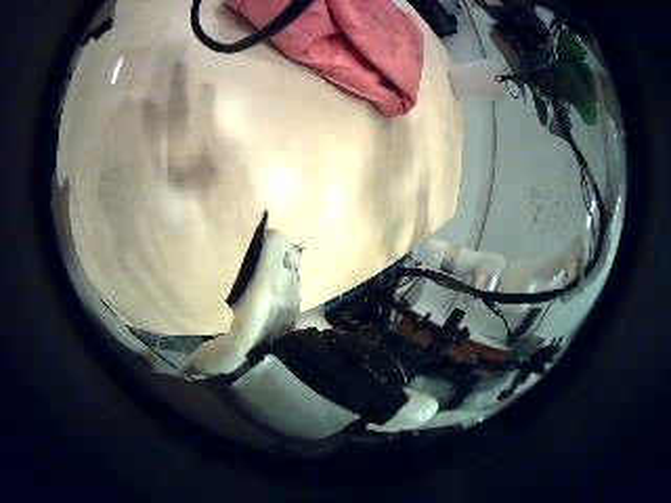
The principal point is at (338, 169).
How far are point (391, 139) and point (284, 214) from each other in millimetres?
221

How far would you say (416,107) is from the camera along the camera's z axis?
0.333 m

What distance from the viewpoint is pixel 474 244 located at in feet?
2.895

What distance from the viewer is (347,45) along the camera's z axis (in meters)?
0.170

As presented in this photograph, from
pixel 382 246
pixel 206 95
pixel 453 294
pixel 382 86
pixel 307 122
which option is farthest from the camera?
pixel 453 294

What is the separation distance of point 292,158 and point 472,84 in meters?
0.711

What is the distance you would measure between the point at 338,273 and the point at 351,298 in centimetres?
19.7

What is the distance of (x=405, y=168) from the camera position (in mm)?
322

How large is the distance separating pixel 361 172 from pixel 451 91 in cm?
59.9

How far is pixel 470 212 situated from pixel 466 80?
0.952 m

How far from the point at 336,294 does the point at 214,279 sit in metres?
0.209

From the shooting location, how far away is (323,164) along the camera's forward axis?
204 mm

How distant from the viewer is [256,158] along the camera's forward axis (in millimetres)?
154

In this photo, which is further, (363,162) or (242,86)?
(363,162)

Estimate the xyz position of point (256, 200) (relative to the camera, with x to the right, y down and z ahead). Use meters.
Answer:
(-0.088, 0.033, 0.158)

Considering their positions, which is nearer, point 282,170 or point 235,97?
point 235,97

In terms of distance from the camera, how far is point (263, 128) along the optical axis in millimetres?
155

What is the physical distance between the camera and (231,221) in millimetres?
143

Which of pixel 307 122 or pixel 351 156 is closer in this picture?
pixel 307 122

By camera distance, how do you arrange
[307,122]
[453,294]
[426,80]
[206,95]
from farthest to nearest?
[453,294], [426,80], [307,122], [206,95]

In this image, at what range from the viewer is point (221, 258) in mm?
135

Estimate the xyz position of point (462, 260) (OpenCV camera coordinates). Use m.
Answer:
(0.363, 0.267, 0.343)

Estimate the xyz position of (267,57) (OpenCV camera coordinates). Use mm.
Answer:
(-79, -125, 144)
